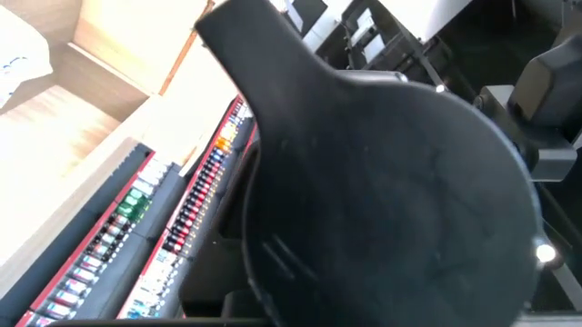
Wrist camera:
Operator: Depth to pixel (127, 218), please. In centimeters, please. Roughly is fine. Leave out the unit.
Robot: 64
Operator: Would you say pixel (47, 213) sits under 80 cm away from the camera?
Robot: Yep.
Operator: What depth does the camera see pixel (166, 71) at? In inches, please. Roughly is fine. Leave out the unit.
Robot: 32
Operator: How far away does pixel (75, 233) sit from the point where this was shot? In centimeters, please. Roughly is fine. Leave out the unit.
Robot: 56
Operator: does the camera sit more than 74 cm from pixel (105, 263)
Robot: Nope.
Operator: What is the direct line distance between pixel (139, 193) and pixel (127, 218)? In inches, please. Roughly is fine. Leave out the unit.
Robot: 3
